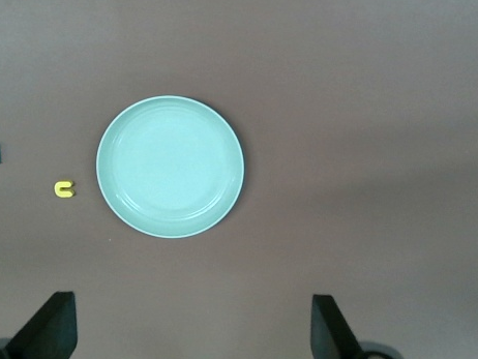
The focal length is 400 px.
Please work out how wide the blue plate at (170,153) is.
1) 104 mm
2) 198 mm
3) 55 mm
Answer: 2
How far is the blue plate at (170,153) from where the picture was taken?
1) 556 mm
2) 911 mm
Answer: 1
